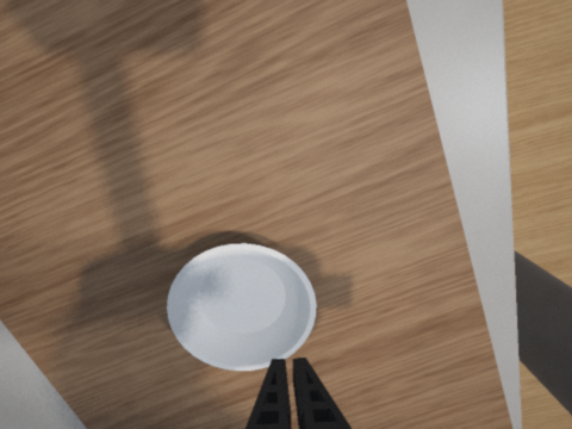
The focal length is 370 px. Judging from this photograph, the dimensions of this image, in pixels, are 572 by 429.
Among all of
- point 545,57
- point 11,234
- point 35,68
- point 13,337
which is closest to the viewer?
point 35,68

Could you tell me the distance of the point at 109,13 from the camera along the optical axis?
152mm

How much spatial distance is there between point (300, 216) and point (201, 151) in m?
0.059

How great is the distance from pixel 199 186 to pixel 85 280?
84mm

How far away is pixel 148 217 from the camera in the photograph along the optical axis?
184 mm

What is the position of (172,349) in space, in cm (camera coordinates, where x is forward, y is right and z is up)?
(21.3, -6.7, -8.0)

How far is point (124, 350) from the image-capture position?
0.692 ft

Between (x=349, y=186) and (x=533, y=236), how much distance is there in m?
1.194

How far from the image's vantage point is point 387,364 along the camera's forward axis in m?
0.228

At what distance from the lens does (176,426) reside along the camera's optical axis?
234mm

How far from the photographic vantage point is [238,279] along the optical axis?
196mm

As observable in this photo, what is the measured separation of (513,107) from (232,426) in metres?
1.083

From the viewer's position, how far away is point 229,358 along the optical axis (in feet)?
0.661

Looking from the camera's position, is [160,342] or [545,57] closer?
[160,342]

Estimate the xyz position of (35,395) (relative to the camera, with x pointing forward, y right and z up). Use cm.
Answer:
(21.9, -15.6, -11.3)

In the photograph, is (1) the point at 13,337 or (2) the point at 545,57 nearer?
(1) the point at 13,337

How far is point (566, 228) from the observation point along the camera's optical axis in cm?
115.0

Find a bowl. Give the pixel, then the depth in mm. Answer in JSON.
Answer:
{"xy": [241, 306], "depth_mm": 202}
